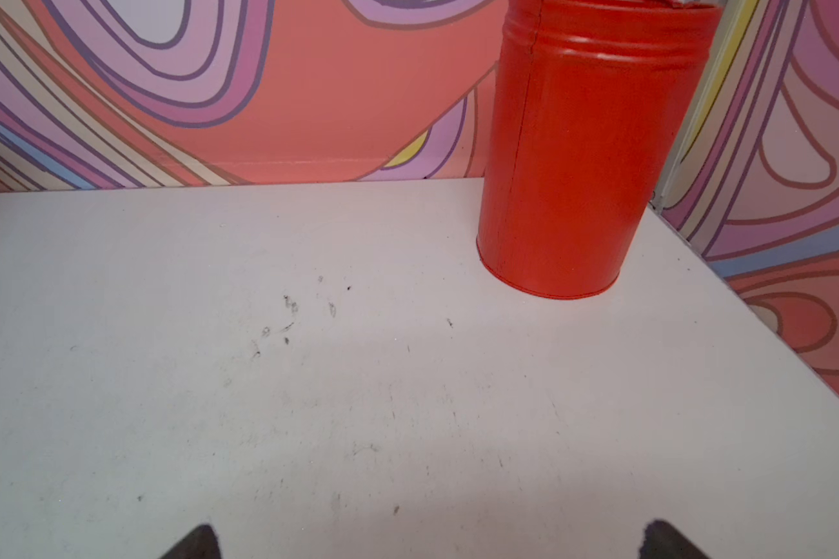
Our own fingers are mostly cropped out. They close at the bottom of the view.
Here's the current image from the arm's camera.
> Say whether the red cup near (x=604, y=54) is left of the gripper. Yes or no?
No
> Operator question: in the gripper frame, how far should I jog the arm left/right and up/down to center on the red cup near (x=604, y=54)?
Right: 8.2 centimeters, up: 9.4 centimeters
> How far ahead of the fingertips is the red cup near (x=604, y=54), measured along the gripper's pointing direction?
Around 18.3 centimeters
